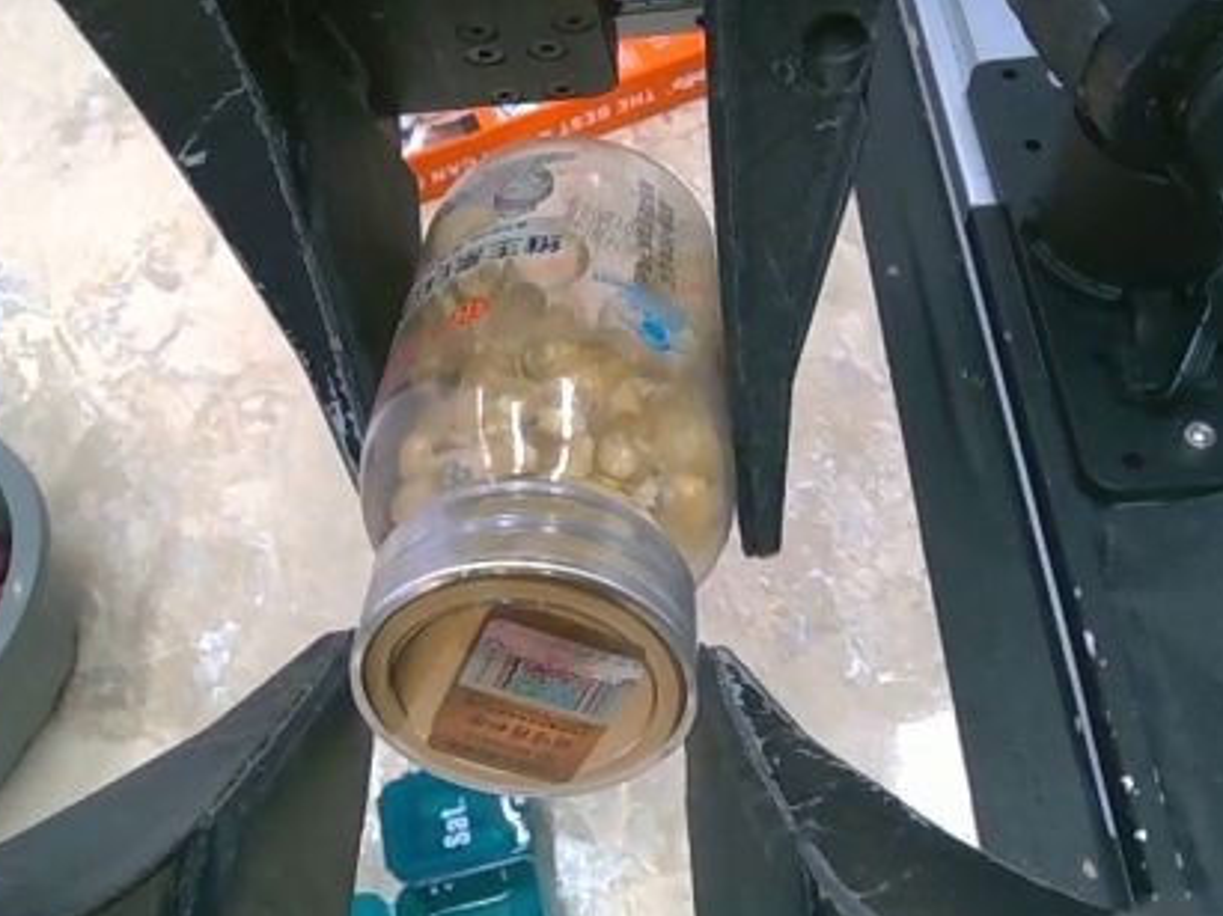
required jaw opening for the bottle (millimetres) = 49
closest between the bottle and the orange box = bottle
